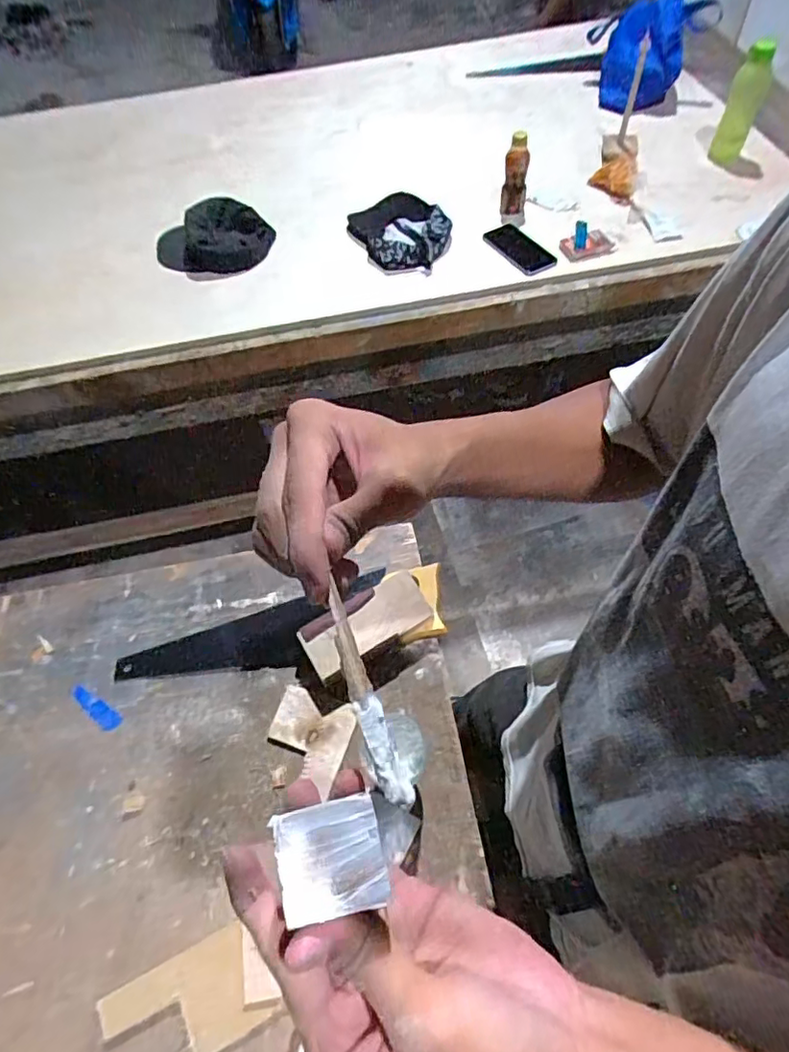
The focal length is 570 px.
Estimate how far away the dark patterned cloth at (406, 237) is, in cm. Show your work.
Edges: (346, 231), (451, 231)
Physical size ≈ 22.3 cm
Size in pixels = 451 - 346 = 105 px
Distance from the camera = focal length × physical size / size in pixels = 570 × 22.3 / 105 = 121.1 cm
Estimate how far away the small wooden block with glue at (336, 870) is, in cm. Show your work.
Edges: (315, 804), (343, 918)
Physical size ≈ 4.1 cm
Size in pixels = √((343 - 315)² + (918 - 804)²) = 117 px
Distance from the camera = focal length × physical size / size in pixels = 570 × 4.1 / 117 = 20.0 cm
